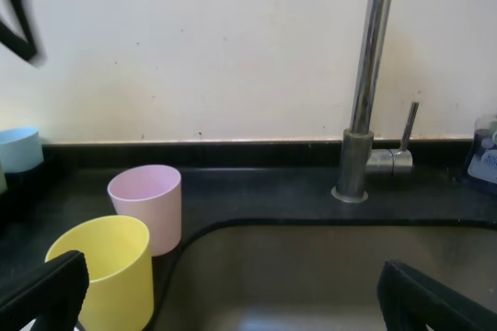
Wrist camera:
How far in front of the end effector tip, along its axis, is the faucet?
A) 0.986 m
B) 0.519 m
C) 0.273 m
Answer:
C) 0.273 m
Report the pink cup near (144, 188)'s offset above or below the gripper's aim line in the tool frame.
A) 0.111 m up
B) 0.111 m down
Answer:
B) 0.111 m down
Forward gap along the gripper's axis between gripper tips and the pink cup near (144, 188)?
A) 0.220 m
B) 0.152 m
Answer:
A) 0.220 m
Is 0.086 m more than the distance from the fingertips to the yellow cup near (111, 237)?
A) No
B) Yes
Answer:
A) No
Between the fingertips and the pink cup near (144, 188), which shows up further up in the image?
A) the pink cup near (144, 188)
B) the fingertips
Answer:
A) the pink cup near (144, 188)
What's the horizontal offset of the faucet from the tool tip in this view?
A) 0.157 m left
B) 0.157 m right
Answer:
B) 0.157 m right
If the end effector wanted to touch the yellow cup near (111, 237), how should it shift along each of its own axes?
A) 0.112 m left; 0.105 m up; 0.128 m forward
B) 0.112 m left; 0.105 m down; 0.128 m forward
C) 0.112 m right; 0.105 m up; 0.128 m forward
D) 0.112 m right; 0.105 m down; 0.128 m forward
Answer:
B) 0.112 m left; 0.105 m down; 0.128 m forward
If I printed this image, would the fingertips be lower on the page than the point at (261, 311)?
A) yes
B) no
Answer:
B) no
